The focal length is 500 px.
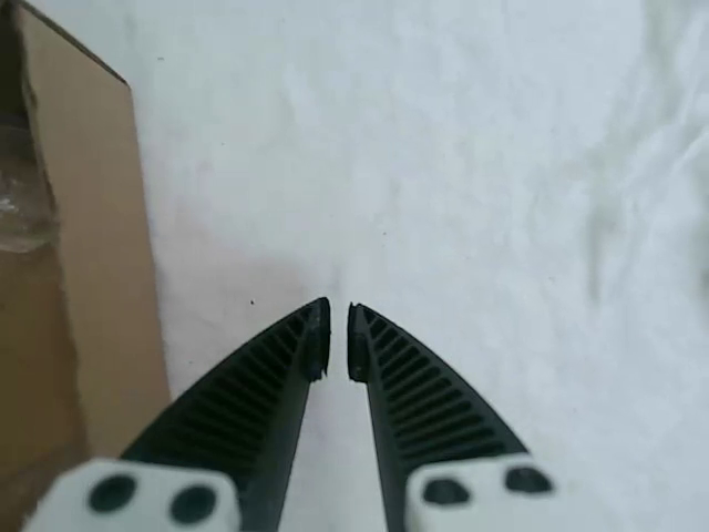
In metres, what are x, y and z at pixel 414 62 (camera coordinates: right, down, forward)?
(0.016, -0.065, 0.160)

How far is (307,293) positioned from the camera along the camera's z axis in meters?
0.16

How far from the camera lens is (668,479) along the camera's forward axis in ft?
0.52

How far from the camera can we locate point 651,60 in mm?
160

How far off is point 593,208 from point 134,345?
5.59 inches

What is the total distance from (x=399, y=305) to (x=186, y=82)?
9.8 centimetres

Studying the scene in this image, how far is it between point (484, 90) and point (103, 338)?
13.1cm

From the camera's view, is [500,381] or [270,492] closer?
[270,492]

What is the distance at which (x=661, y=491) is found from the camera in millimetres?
158

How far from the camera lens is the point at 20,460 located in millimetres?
153

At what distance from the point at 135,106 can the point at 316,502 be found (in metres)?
0.14

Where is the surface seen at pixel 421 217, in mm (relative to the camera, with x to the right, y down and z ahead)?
(18, -16, 159)

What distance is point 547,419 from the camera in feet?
0.52

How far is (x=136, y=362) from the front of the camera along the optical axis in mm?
134

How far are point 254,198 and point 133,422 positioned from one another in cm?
7.3

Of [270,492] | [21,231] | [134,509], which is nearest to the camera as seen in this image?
[134,509]

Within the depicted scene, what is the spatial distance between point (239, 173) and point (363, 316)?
0.06m

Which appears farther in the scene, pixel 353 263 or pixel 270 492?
pixel 353 263

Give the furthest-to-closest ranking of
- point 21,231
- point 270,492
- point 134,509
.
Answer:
point 21,231 → point 270,492 → point 134,509

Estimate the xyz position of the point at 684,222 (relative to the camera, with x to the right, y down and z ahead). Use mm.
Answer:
(101, -14, 159)

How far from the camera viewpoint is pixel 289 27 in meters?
0.16

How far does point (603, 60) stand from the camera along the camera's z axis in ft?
0.53

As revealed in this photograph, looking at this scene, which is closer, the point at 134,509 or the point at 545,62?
the point at 134,509
